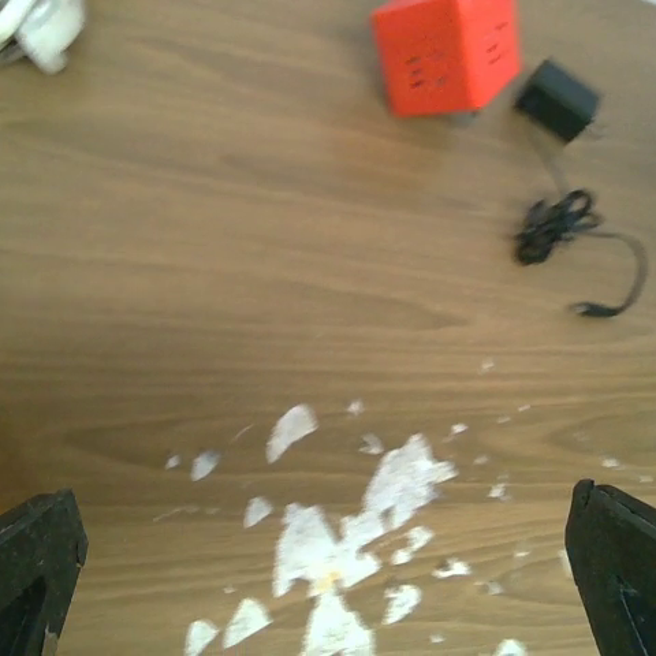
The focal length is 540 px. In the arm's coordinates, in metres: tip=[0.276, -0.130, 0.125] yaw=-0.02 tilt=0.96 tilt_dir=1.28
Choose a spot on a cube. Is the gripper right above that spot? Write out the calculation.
Cube: at (448, 51)
Spot straight below the gripper: (211, 564)
Offset right in the picture ≈ 0.094 m
Offset up in the picture ≈ 0.245 m
Picture right, in the arm's axes = (cos(yaw), sin(yaw)) = (cos(-0.02), sin(-0.02)) = (1.000, -0.020)
Picture up, in the arm's axes = (-sin(yaw), cos(yaw)) = (0.020, 1.000)
Move = offset right × picture right + offset up × picture up = 0.094 × (1.000, -0.020) + 0.245 × (0.020, 1.000) = (0.099, 0.243) m
Target = tip + move = (0.276, -0.130) + (0.099, 0.243) = (0.375, 0.113) m
Length of the move = √(0.099² + 0.243²) = 0.262 m
Lined up (within 0.02 m)? 0.262 ≥ 0.02, so no
